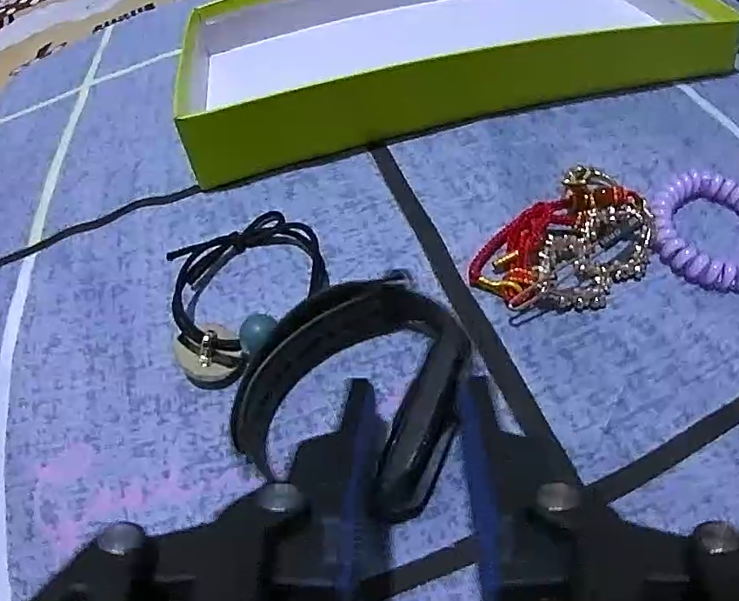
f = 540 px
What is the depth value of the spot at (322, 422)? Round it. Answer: 14 centimetres
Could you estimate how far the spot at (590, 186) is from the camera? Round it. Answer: 17 centimetres
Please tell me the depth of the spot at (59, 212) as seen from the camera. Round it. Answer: 22 centimetres
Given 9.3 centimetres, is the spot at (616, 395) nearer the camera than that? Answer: no
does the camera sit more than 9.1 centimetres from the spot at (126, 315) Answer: yes
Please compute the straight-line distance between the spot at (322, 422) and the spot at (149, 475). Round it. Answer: 5 centimetres
